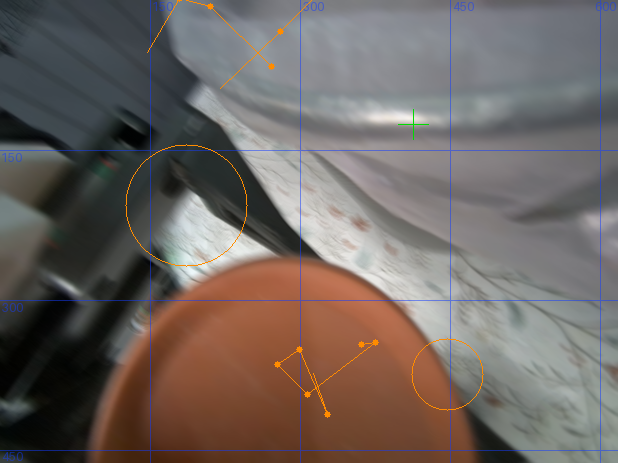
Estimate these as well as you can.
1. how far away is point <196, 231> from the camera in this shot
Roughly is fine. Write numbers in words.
Forty-five centimetres
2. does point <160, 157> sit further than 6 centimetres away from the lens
Yes
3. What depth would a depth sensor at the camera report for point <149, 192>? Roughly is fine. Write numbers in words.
Eight centimetres
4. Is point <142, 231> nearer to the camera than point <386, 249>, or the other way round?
Point <142, 231>
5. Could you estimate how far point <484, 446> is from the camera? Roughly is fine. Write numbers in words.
Six centimetres
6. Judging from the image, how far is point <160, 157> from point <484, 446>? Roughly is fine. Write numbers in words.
Eleven centimetres
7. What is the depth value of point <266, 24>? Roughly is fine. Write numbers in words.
Seven centimetres
